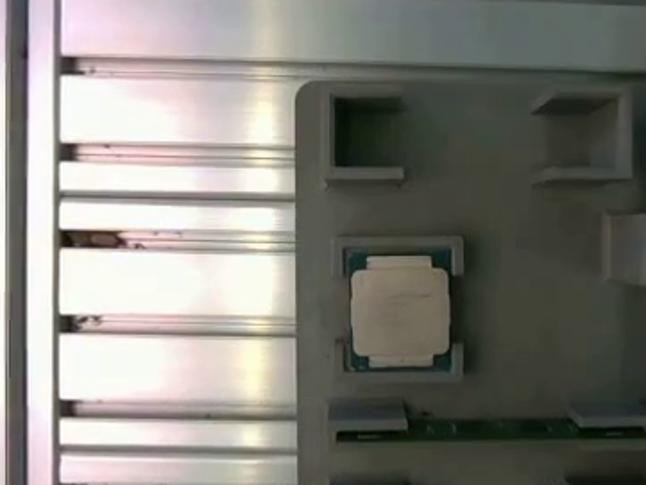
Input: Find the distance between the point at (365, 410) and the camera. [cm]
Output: 31.6
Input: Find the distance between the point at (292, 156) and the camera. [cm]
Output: 33.0
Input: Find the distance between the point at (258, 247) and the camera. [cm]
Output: 33.3
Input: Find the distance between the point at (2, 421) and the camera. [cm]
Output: 34.1
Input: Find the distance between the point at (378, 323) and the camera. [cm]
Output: 30.9
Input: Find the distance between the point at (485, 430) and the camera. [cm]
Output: 31.4
